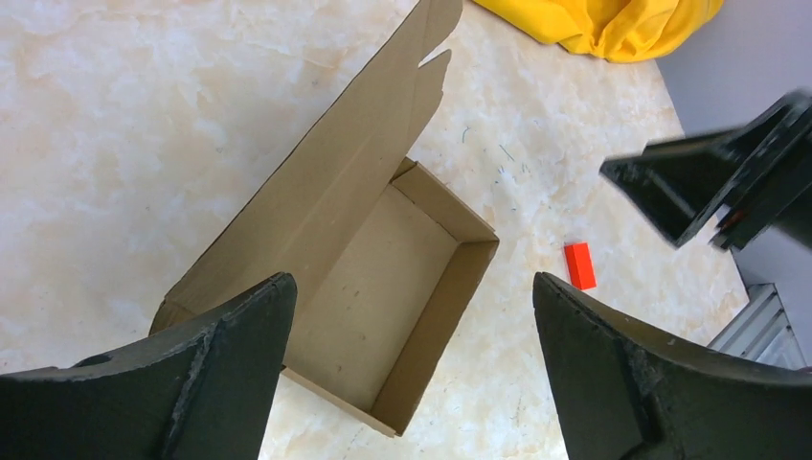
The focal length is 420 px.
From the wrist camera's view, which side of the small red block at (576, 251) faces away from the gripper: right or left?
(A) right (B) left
(A) right
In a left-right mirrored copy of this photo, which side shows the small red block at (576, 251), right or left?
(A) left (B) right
(A) left
